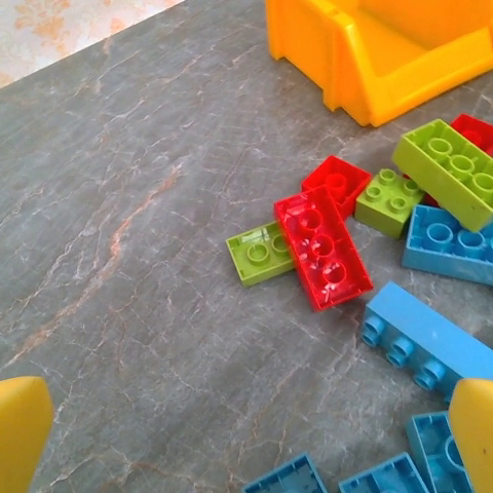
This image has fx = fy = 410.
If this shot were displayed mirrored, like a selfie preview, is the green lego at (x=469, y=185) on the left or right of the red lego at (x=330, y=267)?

Left.

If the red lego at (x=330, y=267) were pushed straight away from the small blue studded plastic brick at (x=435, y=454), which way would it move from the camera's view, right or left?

Left.

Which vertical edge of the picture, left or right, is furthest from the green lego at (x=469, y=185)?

Left.

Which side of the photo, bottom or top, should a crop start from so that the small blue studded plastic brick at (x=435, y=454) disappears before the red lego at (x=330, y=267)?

Bottom.

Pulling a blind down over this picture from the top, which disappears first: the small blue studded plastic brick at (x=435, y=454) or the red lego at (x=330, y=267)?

The red lego.

